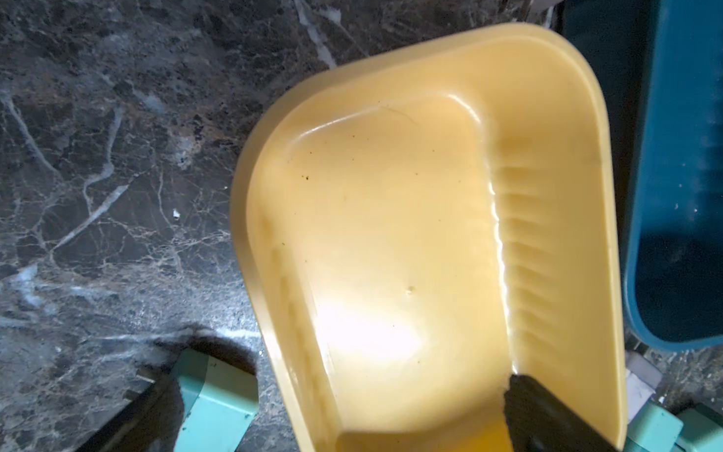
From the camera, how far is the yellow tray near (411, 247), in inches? 8.0
